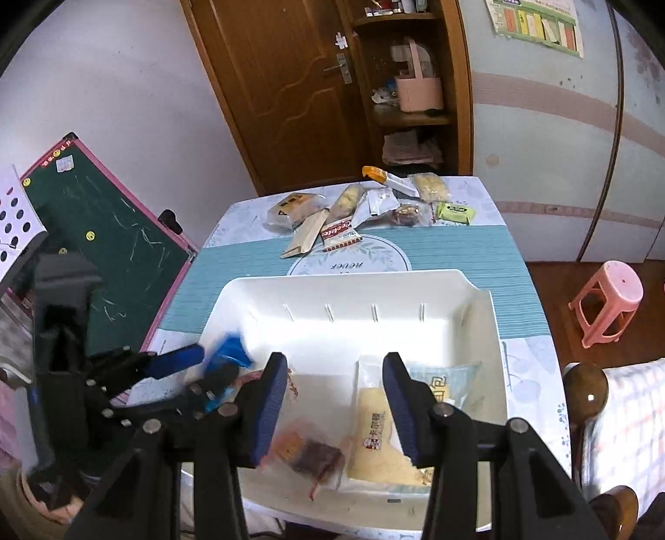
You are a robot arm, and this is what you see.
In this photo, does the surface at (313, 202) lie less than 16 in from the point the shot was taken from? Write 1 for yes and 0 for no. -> 0
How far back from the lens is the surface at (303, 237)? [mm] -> approximately 462 mm
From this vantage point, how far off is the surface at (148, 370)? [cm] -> approximately 15.7 cm
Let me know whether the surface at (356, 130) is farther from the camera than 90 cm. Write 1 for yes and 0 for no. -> 1
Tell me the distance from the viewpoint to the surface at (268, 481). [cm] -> approximately 21.6 cm
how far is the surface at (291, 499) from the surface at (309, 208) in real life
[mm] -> approximately 479 mm
